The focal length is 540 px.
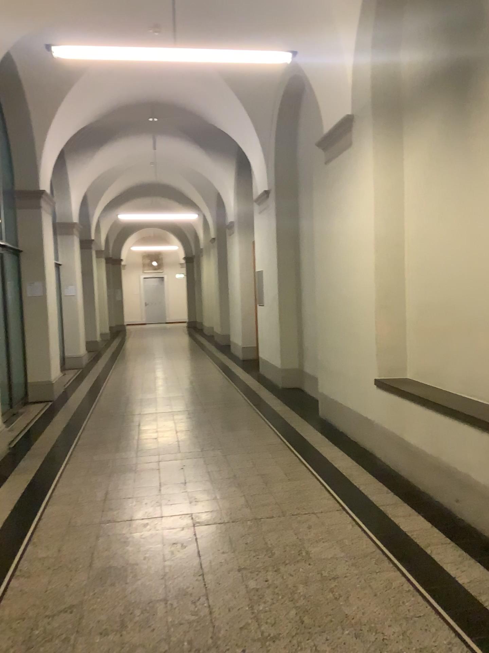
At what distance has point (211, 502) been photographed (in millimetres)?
3793

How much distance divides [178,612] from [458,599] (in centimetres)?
132

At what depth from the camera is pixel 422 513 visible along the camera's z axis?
3.50 m

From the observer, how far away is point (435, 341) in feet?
13.7

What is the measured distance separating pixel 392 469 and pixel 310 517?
110 centimetres

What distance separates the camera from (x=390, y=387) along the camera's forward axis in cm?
437

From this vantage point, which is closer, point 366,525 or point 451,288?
point 366,525

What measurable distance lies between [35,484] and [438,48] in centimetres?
446

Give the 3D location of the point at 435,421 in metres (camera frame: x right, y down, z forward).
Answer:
(1.34, 0.71, 3.77)

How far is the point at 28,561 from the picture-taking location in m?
3.05

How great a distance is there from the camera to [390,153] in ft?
15.0

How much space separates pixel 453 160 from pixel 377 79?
46.8 inches

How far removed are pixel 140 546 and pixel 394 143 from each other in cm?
364

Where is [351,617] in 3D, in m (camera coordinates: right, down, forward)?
(0.49, 1.34, 2.45)

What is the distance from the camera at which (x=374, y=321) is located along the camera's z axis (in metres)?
4.78

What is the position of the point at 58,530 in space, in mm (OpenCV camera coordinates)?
(-1164, 1328, 3410)

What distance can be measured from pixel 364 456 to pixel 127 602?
263cm

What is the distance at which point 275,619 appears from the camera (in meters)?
2.45

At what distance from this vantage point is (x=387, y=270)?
4.70m
